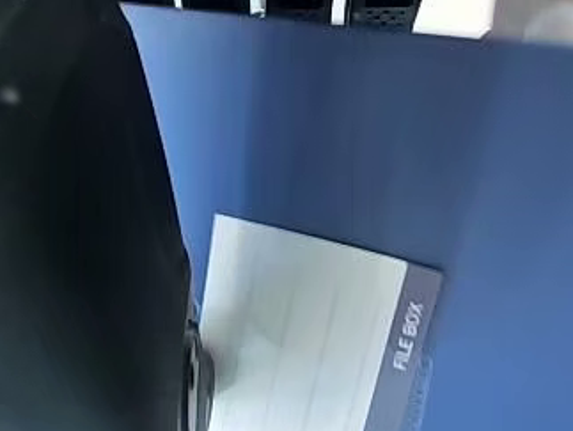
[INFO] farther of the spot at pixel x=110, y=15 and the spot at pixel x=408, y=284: spot at pixel x=408, y=284
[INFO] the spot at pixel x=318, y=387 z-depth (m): 0.134
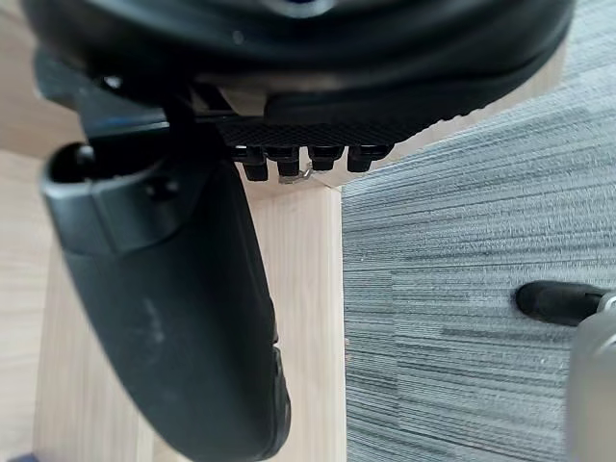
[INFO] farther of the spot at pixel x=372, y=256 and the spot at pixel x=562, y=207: spot at pixel x=372, y=256
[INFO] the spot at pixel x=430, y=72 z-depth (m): 0.050
